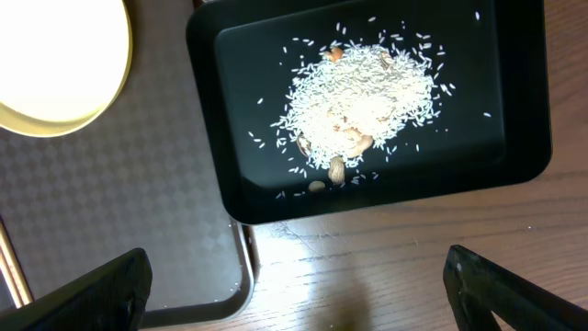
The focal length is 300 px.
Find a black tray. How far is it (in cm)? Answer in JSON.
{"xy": [491, 151], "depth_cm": 27.3}
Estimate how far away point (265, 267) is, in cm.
31.2
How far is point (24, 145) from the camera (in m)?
0.308
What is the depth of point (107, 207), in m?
0.313
